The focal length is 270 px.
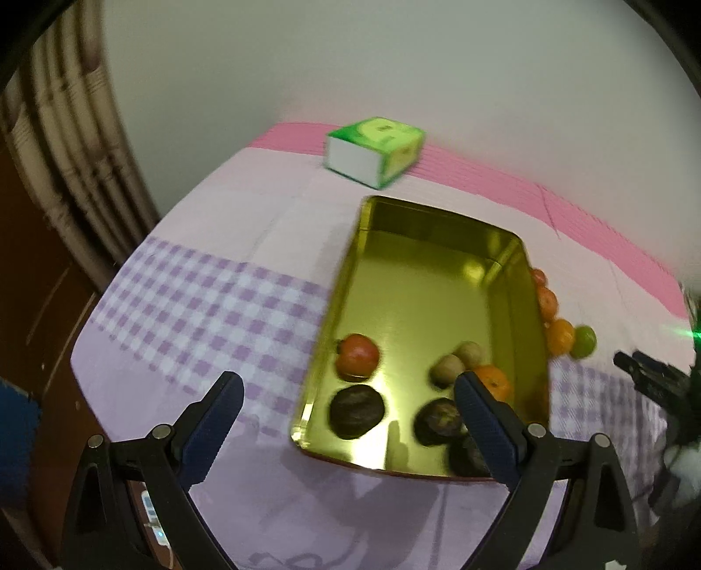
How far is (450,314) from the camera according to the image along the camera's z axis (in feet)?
0.784

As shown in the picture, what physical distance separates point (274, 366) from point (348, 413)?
0.073 metres

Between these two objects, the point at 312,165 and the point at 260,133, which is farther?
the point at 260,133

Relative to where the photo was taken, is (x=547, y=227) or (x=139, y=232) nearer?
(x=547, y=227)

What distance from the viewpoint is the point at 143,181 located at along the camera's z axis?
75.3 cm

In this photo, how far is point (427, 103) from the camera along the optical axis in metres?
0.387

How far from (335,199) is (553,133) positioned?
0.441 metres

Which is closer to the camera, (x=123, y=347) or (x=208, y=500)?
(x=208, y=500)

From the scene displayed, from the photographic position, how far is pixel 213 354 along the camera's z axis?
0.672ft

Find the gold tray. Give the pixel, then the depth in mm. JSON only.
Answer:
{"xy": [421, 281], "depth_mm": 258}

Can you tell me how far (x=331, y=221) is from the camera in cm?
30.0

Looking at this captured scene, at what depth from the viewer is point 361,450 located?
0.561ft

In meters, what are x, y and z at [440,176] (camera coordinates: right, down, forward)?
(0.147, -0.194, 0.384)

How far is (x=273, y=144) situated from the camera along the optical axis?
0.421 m

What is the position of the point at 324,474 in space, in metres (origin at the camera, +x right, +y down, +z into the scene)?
(-0.017, 0.124, 0.161)

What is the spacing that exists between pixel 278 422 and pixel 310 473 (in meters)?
0.045

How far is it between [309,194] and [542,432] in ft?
1.117

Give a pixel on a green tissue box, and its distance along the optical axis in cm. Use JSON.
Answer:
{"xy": [374, 151], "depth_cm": 30.3}

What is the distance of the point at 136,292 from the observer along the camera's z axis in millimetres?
233
